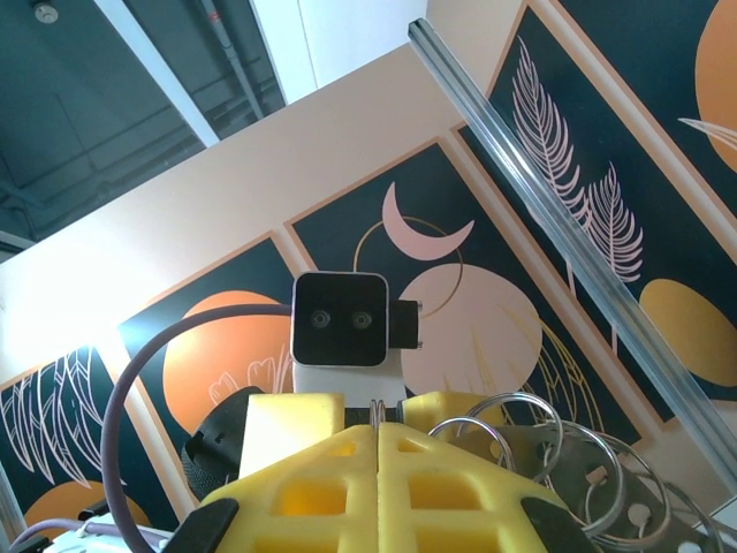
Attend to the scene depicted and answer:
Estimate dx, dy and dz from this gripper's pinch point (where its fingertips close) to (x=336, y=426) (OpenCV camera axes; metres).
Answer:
(-0.009, 0.000, 0.014)

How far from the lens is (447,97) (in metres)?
0.849

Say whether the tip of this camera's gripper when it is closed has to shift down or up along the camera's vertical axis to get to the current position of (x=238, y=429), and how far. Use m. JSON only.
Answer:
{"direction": "down", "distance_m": 0.045}

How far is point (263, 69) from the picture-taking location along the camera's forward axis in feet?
9.320

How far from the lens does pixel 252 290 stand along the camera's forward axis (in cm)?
78.4

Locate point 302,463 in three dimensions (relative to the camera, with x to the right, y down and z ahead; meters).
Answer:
(-0.011, 0.029, 0.073)

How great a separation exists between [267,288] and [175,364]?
0.198 meters

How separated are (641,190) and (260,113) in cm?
275.9

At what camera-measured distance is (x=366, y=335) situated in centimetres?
20.1

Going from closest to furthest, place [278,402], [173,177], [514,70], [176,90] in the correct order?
[278,402]
[514,70]
[173,177]
[176,90]

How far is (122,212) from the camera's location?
815mm

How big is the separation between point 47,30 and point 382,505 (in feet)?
9.696

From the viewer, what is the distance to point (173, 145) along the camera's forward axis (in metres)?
2.959

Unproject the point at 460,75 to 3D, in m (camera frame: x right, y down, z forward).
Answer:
(0.168, -0.377, 0.830)

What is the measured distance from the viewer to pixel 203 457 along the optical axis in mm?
245

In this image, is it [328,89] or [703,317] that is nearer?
[703,317]

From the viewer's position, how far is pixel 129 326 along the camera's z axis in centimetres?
77.5

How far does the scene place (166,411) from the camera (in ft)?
2.447

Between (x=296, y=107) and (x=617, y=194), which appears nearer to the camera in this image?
(x=617, y=194)

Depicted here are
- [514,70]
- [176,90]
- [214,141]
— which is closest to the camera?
[514,70]

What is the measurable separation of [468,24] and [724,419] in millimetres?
743

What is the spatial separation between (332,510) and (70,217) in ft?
11.239

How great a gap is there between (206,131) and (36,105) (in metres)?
1.023

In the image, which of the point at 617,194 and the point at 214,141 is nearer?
the point at 617,194

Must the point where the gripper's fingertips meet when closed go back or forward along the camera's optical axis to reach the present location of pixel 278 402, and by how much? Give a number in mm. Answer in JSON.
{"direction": "forward", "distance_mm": 25}

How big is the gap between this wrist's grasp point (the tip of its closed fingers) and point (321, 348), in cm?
10.7

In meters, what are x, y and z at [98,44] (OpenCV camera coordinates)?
(-1.434, -1.259, 2.394)
